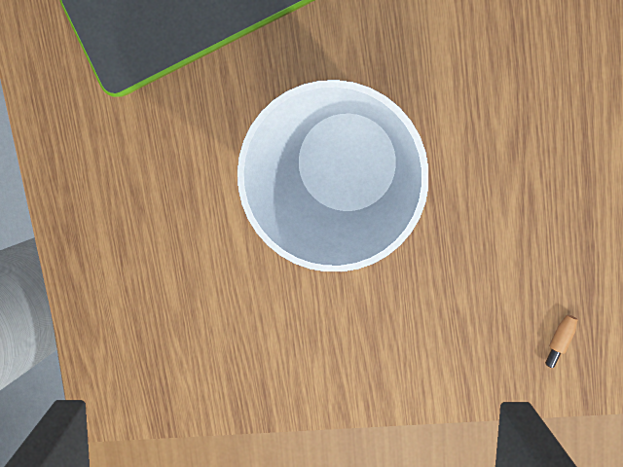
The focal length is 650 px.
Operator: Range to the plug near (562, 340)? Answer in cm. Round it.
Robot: 36 centimetres
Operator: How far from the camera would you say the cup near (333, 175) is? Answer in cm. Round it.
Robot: 37 centimetres
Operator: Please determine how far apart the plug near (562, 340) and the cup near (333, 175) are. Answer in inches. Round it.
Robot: 6 inches
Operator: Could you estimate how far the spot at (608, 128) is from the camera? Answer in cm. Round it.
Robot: 34 centimetres
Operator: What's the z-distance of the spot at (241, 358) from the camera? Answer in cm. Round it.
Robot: 40 centimetres
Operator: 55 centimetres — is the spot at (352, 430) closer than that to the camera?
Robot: Yes
